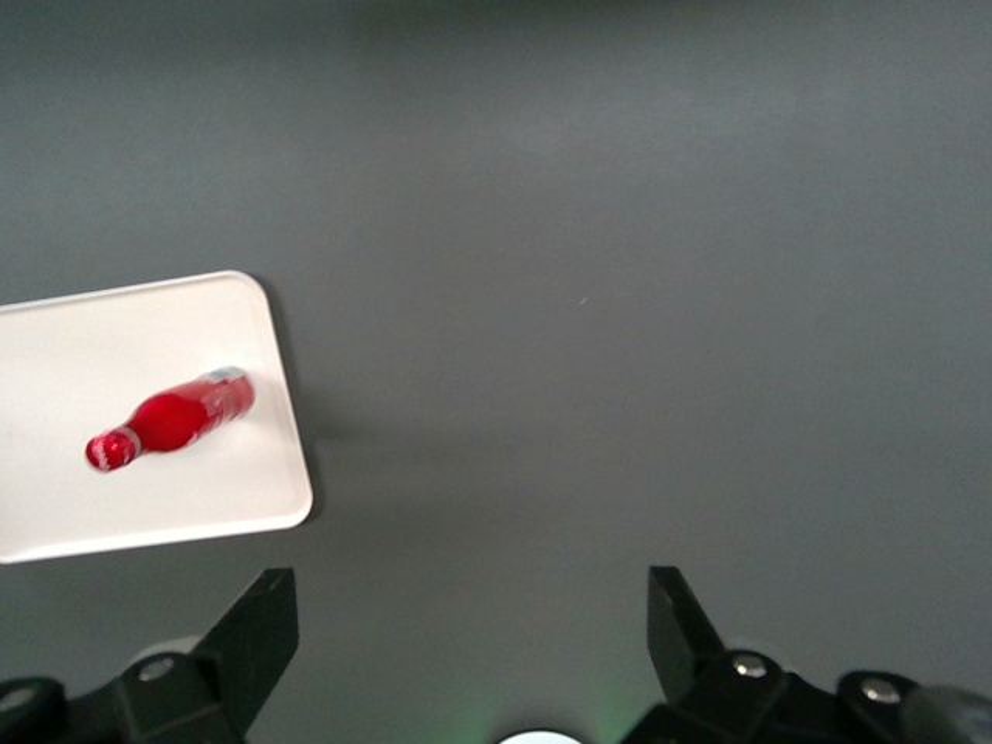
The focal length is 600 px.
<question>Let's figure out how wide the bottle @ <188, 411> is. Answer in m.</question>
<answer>Width-wise, the bottle @ <188, 411> comes in at 0.05m.</answer>
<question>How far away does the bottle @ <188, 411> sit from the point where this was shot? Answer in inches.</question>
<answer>The camera is separated from the bottle @ <188, 411> by 19in.</answer>
